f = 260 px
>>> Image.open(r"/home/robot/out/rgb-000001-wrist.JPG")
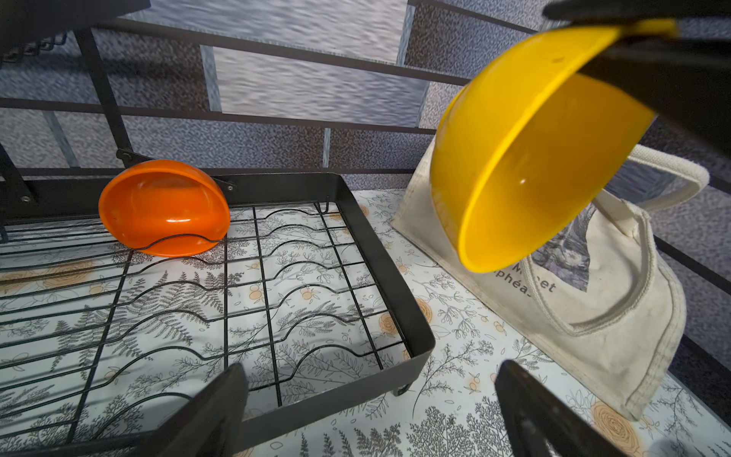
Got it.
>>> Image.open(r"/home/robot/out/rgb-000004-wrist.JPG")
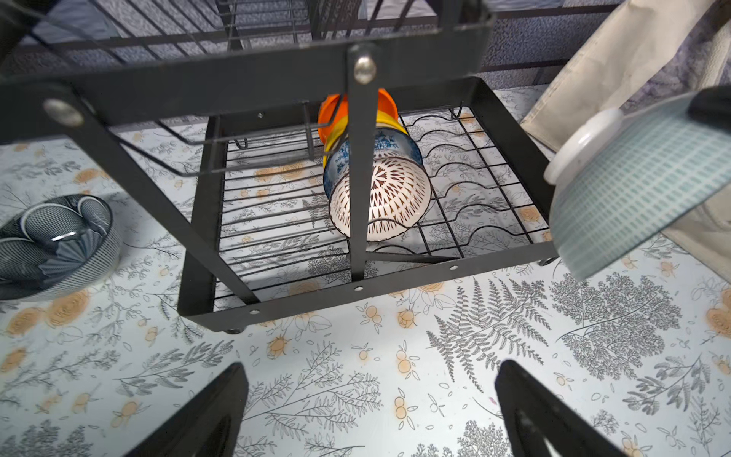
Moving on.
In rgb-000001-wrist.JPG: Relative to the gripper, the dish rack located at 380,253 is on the right.
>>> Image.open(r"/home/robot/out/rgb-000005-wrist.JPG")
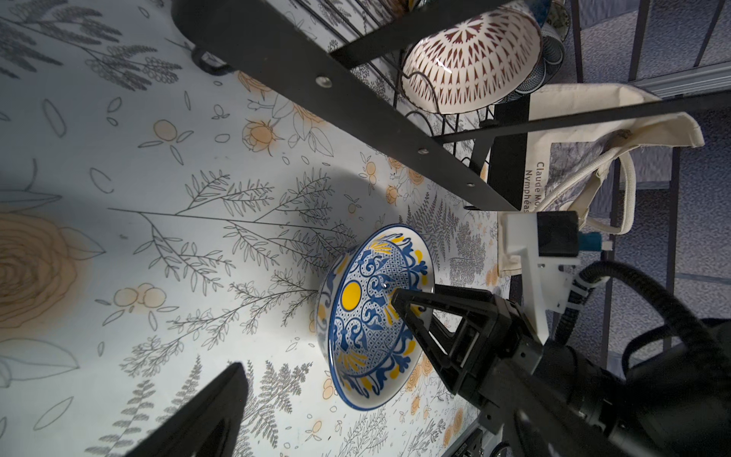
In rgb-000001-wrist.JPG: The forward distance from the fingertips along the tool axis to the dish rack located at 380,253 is 7 inches.
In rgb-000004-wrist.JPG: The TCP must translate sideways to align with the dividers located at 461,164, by 6 inches to the right.
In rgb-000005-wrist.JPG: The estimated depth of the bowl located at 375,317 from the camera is 9 inches.
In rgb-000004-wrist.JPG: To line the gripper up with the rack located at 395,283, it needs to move 1 inch to the right.
